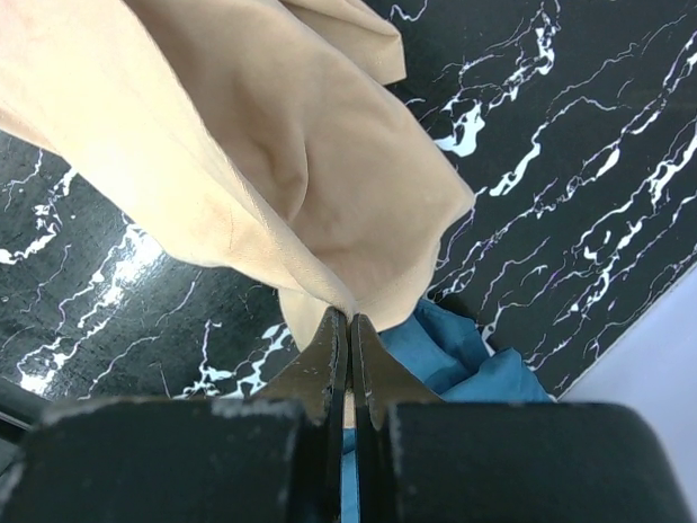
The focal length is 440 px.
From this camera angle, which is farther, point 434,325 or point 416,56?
point 434,325

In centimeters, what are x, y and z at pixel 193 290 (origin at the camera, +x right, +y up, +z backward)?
(-11.2, -2.1, -31.7)

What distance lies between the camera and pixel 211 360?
0.338 meters

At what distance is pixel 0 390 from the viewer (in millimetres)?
316

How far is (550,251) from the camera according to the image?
36.8 cm

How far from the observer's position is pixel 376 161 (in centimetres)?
28.7

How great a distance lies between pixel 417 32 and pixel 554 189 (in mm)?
164

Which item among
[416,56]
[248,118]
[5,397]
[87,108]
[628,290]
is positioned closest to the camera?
[87,108]

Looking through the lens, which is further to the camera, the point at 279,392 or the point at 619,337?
the point at 619,337

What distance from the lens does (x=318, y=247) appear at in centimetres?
29.4

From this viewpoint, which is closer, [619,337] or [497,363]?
[497,363]

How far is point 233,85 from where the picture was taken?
25.8 cm

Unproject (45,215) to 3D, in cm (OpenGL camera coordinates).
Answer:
(-19.4, 2.9, -28.2)

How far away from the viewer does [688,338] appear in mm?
418

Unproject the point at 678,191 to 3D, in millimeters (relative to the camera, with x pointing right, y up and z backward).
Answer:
(286, 61, -374)

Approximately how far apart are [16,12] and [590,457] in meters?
0.298

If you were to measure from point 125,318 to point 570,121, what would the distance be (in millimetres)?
361

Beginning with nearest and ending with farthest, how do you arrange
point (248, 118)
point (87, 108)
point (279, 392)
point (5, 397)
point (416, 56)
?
point (279, 392)
point (87, 108)
point (248, 118)
point (416, 56)
point (5, 397)

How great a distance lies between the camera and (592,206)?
0.362 m

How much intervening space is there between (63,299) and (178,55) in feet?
0.595

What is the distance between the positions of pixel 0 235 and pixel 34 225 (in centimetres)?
2.1

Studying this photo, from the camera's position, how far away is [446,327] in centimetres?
33.5

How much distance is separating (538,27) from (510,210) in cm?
13.0
